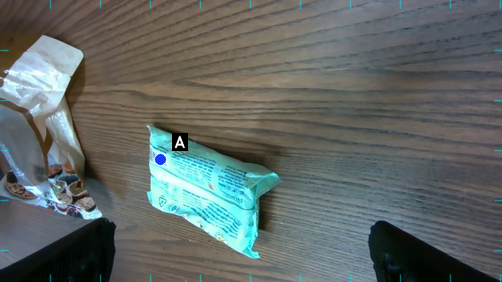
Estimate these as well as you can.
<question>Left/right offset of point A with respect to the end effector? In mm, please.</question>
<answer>74 millimetres to the left</answer>
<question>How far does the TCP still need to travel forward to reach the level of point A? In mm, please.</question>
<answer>113 millimetres</answer>
